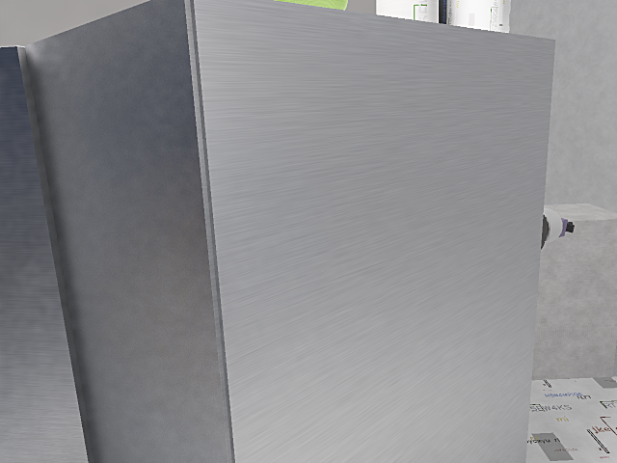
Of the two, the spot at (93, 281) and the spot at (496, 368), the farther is the spot at (496, 368).
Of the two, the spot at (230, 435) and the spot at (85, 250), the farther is the spot at (85, 250).
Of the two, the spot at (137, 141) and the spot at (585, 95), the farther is the spot at (585, 95).
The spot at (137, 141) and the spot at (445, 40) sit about 27.0 centimeters from each other.
